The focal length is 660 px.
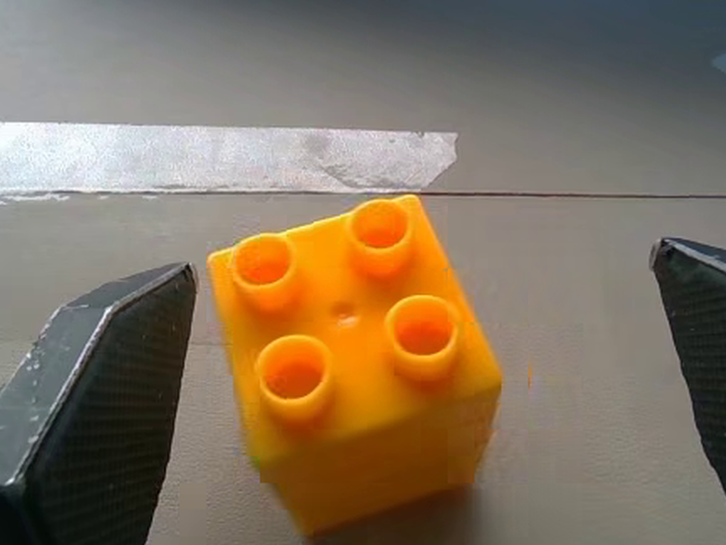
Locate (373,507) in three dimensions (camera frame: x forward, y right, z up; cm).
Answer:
(11.0, 0.2, -3.8)

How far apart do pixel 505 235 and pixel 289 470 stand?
8.0 centimetres

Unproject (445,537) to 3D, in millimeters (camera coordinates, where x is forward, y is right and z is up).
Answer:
(113, 14, -45)

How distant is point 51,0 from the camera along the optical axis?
0.201 m

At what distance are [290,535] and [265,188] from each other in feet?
0.257

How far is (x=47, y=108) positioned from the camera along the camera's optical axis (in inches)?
6.67

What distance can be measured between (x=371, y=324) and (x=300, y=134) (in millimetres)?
84

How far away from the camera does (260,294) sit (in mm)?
92

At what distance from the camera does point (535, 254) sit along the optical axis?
0.145 m

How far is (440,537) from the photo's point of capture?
4.44 inches

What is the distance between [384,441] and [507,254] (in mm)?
67

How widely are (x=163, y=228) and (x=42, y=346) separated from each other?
8.3 centimetres

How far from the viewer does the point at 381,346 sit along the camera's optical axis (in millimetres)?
91

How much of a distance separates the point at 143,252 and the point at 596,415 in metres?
0.099

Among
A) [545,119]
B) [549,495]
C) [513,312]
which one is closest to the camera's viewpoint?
[549,495]

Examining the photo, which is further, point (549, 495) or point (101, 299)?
point (549, 495)

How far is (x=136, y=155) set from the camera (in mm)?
160

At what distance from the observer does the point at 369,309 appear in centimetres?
9.5

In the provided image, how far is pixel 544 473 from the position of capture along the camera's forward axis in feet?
0.385

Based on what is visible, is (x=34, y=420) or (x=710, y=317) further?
(x=710, y=317)

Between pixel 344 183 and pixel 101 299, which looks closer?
pixel 101 299

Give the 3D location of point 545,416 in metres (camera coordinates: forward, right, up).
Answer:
(0.123, 0.034, -0.027)

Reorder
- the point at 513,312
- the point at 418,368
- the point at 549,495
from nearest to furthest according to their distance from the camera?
the point at 418,368
the point at 549,495
the point at 513,312
